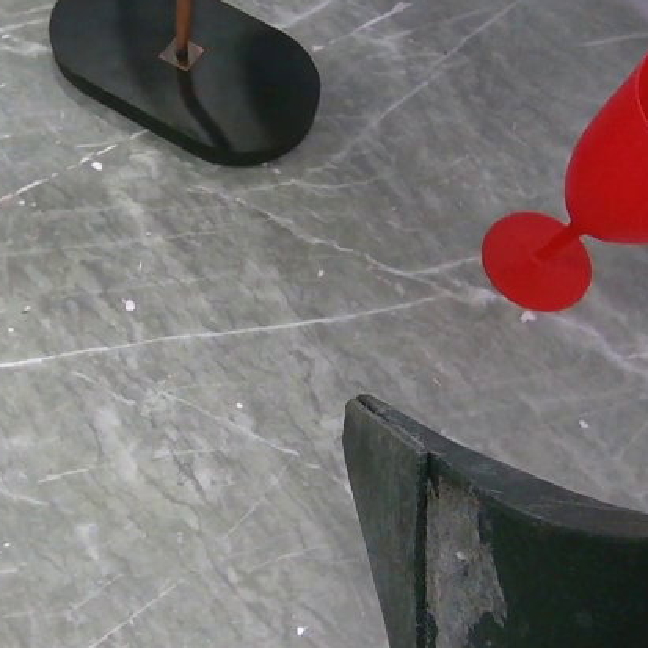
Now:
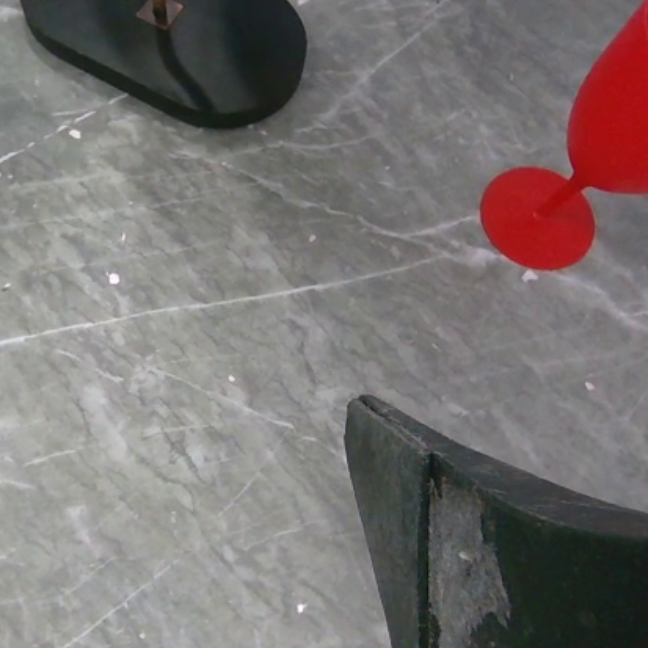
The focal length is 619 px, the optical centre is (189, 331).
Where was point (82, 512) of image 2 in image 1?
[92, 529]
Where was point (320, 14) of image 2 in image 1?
[333, 61]
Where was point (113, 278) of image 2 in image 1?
[129, 305]
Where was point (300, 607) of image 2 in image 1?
[300, 630]
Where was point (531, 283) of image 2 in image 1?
[529, 323]
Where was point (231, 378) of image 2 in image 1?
[239, 405]
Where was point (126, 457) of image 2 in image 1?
[136, 477]
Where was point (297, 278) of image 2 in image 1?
[305, 311]
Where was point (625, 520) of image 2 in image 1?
on the gripper
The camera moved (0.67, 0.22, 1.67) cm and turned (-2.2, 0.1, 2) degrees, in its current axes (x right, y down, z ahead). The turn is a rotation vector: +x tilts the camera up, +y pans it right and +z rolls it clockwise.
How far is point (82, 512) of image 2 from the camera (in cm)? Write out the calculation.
Match in image 1: (92, 529)
Lens distortion: small
Corrected for the turn = (92, 529) rotated by (2.2, -0.1, -2) degrees = (98, 506)
Parallax in x = 98 - 82 = 16 px
Pixels from centre = 98 - 189 = -91 px
Depth = (focal length * move right - pixels from centre * move ahead) / parallax = (619 * 0.67 - (-91) * 1.67) / 16 = (414.73 - (-151.97)) / 16 = 566.7 / 16 = 35.4 cm
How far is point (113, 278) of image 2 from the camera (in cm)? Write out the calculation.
Match in image 1: (129, 305)
Lens distortion: small
Corrected for the turn = (129, 305) rotated by (2.2, -0.1, -2) degrees = (126, 283)
Parallax in x = 126 - 113 = 13 px
Pixels from centre = 126 - 189 = -63 px
Depth = (focal length * move right - pixels from centre * move ahead) / parallax = (619 * 0.67 - (-63) * 1.67) / 13 = (414.73 - (-105.21)) / 13 = 519.94 / 13 = 40.0 cm
